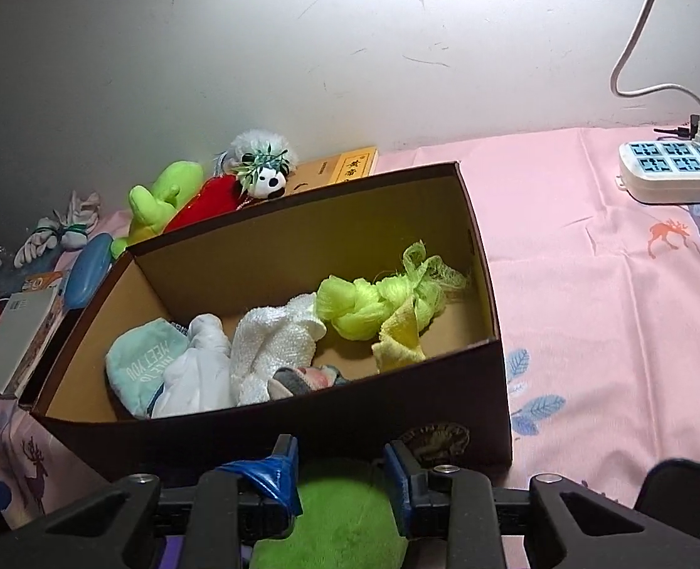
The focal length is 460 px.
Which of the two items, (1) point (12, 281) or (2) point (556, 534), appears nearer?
(2) point (556, 534)

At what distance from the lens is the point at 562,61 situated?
52.0cm

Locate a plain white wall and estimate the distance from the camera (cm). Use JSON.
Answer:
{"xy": [283, 19], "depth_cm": 56.2}

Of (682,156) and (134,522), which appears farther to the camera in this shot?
(682,156)

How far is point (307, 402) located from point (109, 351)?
0.771ft

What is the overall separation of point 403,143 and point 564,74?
0.830ft

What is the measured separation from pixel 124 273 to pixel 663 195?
539mm

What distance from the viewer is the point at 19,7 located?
56.4 centimetres

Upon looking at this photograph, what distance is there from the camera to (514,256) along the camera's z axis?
411 millimetres

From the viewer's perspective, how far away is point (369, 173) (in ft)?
2.010

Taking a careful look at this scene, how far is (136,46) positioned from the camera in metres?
0.610

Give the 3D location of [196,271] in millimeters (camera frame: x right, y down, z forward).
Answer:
(-147, -14, 434)

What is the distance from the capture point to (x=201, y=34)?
0.590 m

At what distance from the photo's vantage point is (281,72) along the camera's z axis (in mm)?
615

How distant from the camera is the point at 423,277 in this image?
0.376 metres

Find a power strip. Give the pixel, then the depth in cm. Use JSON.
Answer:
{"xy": [691, 173], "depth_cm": 37.7}

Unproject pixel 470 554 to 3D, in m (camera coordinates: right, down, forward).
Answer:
(0.018, 0.040, 0.060)

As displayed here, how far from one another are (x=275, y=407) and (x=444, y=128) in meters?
0.523

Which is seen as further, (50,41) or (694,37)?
(50,41)
